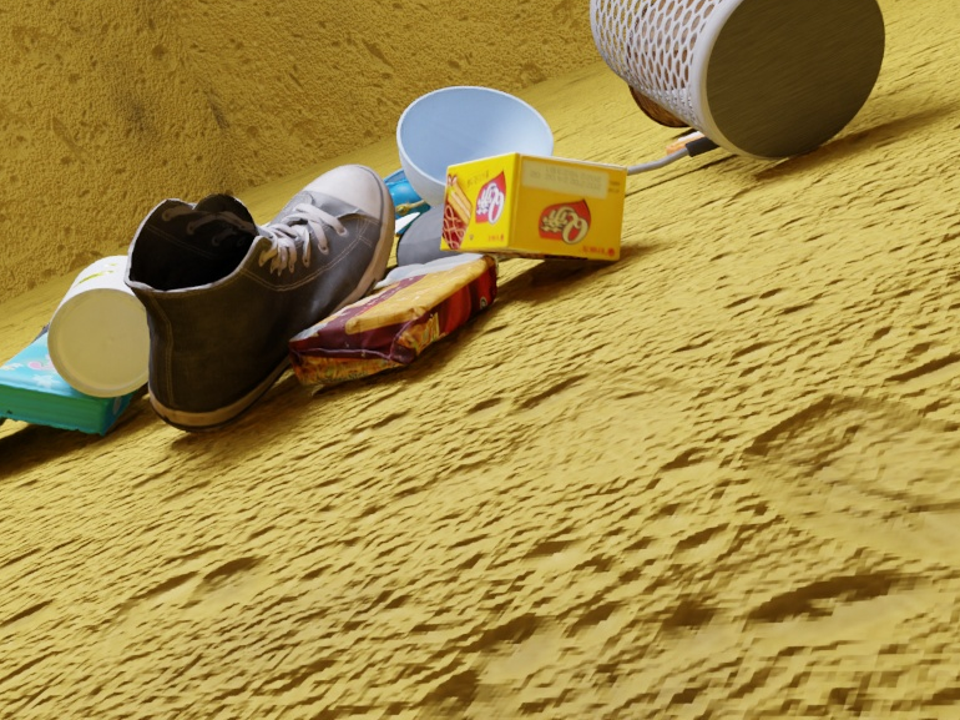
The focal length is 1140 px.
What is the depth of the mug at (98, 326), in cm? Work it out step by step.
Edges: (102, 258), (101, 398)
True size ≈ 10.3 cm
Apparent size = √((102 - 101)² + (398 - 258)²) = 140 px
Distance = focal length · true size / apparent size = 1140 · 10.3 / 140 = 83.9 cm
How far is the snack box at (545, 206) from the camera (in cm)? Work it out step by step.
Edges: (444, 199), (623, 214)
True size ≈ 11.8 cm
Apparent size = √((623 - 444)² + (214 - 199)²) = 180 px
Distance = focal length · true size / apparent size = 1140 · 11.8 / 180 = 74.7 cm
